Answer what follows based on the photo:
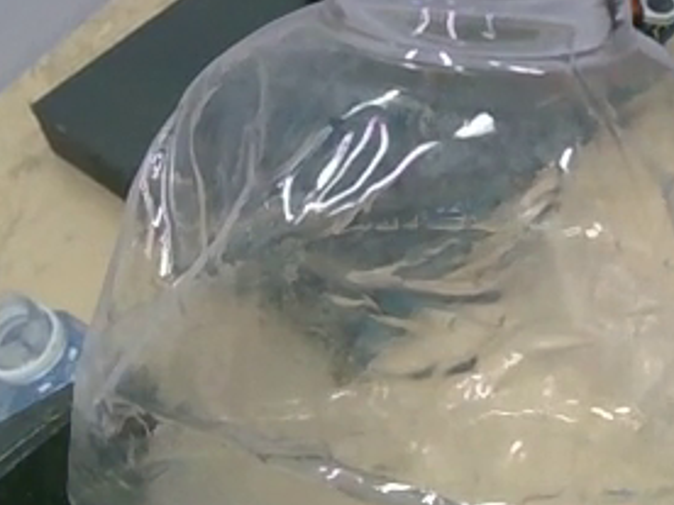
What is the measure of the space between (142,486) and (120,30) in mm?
760

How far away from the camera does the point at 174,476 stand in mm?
112

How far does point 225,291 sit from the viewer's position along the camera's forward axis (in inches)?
4.15

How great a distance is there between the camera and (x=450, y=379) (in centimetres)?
10.1

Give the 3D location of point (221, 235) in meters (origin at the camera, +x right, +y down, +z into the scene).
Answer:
(-0.011, -0.002, 0.106)

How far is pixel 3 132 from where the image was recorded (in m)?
0.781

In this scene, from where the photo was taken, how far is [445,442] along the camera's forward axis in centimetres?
10.2

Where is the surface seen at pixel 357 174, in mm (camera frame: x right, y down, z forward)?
(2, -7, 99)

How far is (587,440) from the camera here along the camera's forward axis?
0.100 m

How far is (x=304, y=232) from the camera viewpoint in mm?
101

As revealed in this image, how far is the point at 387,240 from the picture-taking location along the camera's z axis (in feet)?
0.327

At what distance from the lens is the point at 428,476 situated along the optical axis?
10.3 centimetres

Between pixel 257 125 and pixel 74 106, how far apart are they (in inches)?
25.42

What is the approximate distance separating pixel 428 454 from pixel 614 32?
45mm

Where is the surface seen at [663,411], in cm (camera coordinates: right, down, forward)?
(3.2, 1.6, 10.0)
